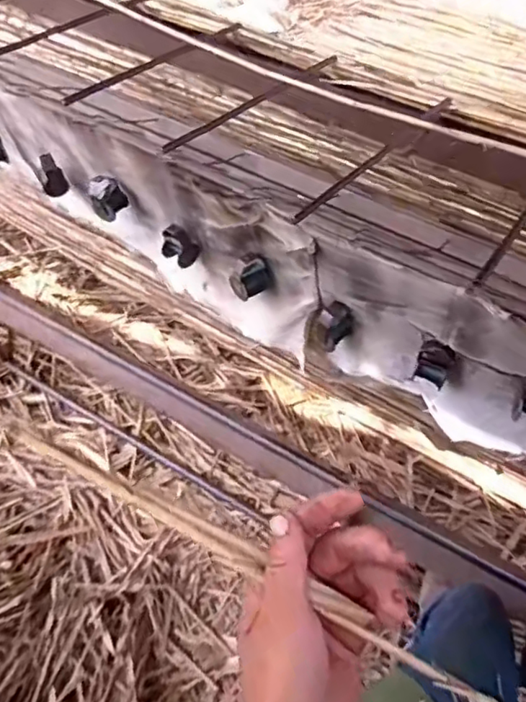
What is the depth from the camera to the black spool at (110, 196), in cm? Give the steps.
Opposite edges: (89, 180), (116, 218)
Actual size across the view ≈ 8.2 cm
Apparent size = √((116 - 89)² + (218 - 180)²) = 47 px
Focal length ≈ 580 px
Distance = focal length × actual size / apparent size = 580 × 8.2 / 47 = 101.2 cm
